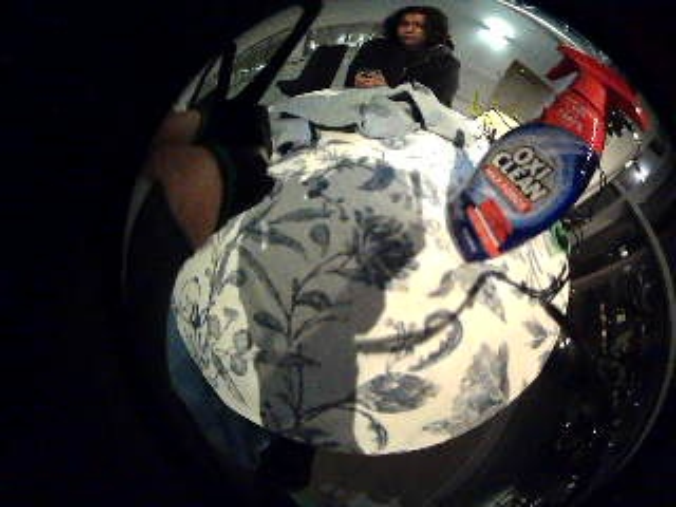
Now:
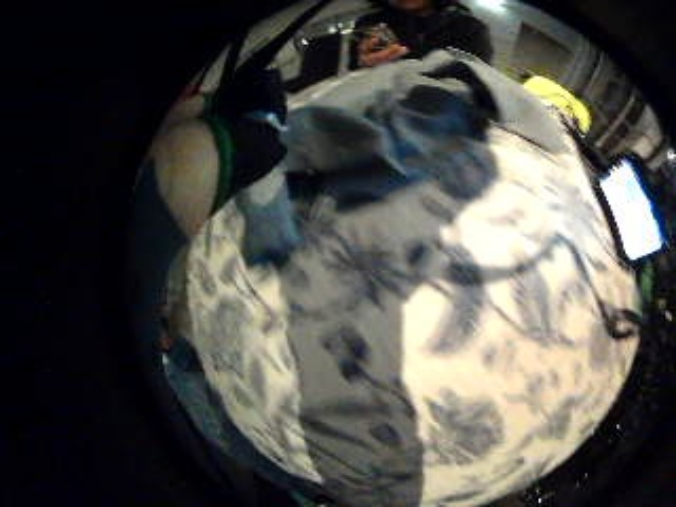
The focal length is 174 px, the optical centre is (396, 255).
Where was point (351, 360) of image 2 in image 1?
[312, 190]
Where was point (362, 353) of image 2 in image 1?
[319, 187]
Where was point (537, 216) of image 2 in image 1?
[434, 163]
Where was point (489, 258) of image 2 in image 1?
[395, 167]
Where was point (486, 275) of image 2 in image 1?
[393, 172]
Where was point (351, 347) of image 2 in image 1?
[314, 185]
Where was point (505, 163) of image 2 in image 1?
[421, 144]
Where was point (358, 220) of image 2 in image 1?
[332, 148]
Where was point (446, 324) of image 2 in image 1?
[367, 182]
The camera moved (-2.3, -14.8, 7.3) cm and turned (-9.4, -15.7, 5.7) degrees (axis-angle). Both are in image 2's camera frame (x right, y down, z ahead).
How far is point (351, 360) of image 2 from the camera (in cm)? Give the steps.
Match in image 1: (312, 190)
Lens distortion: too large to triangulate
Depth ≈ 8.9 cm
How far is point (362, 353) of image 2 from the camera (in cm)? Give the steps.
Match in image 1: (319, 187)
Lens distortion: too large to triangulate
Depth ≈ 9.0 cm
